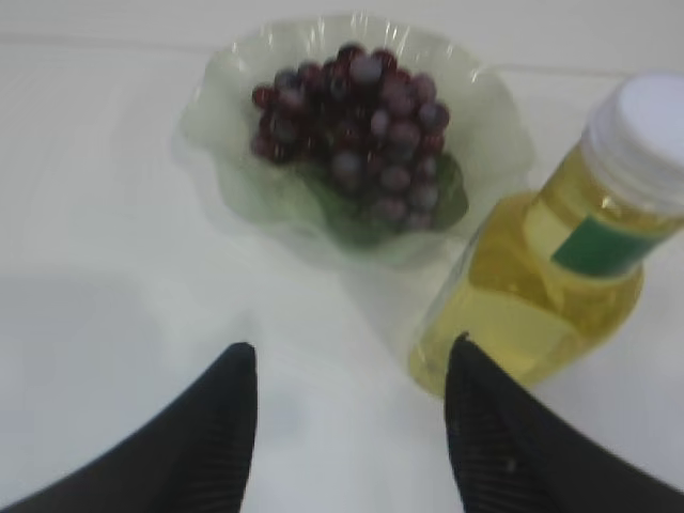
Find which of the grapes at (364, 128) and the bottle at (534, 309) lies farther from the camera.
the grapes
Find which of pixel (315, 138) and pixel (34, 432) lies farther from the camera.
pixel (315, 138)
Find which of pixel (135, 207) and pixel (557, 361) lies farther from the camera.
pixel (135, 207)
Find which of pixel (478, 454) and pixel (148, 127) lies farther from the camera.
pixel (148, 127)
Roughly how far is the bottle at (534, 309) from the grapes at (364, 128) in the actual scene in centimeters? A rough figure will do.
around 17cm
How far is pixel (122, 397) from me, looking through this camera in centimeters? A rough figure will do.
around 28cm
